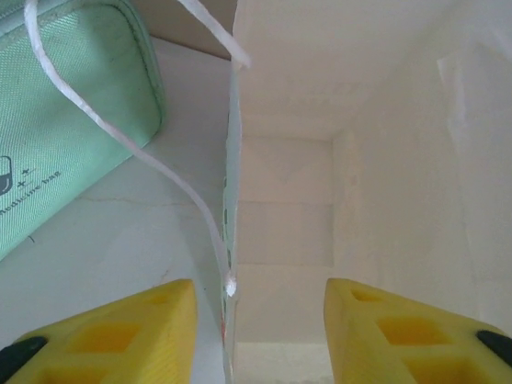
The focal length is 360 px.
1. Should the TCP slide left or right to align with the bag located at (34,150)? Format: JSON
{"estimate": "left"}
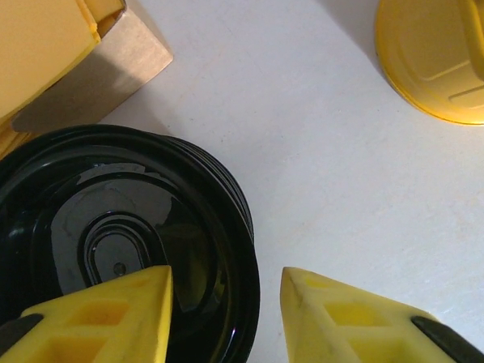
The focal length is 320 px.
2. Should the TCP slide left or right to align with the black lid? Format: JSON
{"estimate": "left"}
